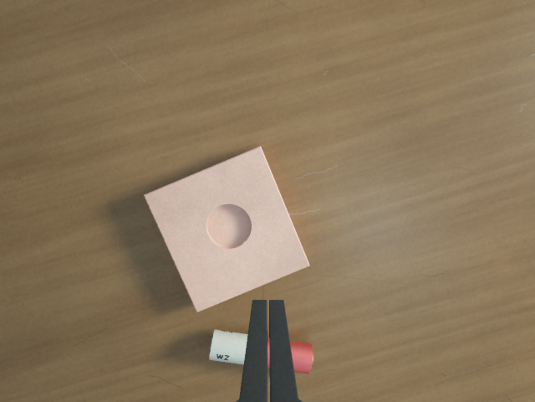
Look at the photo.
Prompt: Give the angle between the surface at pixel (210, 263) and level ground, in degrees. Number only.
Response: 0

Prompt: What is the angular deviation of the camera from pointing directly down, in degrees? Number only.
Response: 6

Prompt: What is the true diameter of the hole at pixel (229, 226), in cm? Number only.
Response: 2

